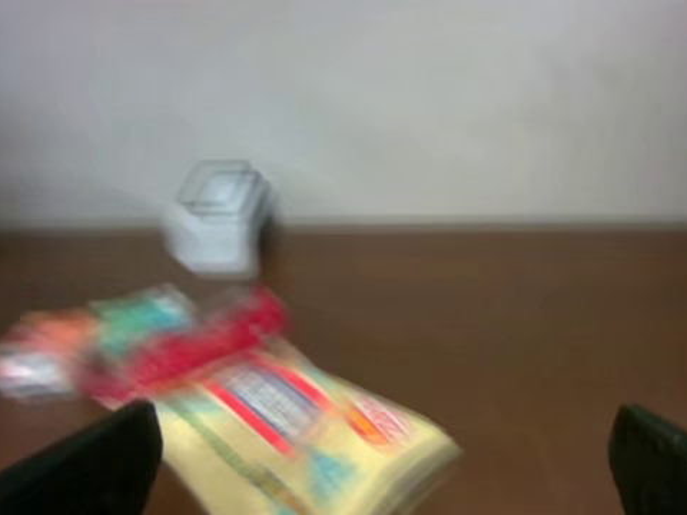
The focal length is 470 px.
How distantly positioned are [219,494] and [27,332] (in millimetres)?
325

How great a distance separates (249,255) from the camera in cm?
53.6

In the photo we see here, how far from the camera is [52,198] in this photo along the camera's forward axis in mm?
714

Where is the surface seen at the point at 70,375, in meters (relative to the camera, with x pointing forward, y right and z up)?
(0.382, -0.213, -0.093)

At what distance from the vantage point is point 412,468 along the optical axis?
0.922 ft

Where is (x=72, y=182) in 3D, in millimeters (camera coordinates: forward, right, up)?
(696, -387, 108)

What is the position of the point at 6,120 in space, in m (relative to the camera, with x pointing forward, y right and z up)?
(0.668, -0.457, 0.187)

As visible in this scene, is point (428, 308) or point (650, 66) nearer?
point (428, 308)

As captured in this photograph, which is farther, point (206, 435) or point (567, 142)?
point (567, 142)

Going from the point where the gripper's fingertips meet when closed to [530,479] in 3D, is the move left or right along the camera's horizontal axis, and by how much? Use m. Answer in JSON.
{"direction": "right", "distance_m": 0.106}

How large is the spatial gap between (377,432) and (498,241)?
1.140ft

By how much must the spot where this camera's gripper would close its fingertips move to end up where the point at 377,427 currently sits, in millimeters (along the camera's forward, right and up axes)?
(196, 14, -72)

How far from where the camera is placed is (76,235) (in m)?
0.699

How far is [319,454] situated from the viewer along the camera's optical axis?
27.4 cm

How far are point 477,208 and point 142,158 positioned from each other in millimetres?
461

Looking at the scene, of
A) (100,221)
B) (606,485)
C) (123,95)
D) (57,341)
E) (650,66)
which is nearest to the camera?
(606,485)

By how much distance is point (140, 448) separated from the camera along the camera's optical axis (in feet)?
0.301

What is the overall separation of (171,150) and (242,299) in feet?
0.896

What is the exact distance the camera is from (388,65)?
54.5 cm

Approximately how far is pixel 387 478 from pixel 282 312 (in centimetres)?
22.6

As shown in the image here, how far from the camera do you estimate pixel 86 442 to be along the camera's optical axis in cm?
7.7

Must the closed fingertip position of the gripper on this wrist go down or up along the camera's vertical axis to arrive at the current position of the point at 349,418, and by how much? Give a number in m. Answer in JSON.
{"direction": "down", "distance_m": 0.068}

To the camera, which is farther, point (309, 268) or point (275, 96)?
point (275, 96)

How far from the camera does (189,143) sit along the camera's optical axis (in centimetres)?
63.7

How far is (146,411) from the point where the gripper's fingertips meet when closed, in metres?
0.047

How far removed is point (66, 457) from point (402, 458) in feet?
0.781

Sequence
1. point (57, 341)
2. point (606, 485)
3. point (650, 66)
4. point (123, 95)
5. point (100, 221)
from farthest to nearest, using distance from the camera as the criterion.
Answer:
1. point (100, 221)
2. point (123, 95)
3. point (650, 66)
4. point (57, 341)
5. point (606, 485)
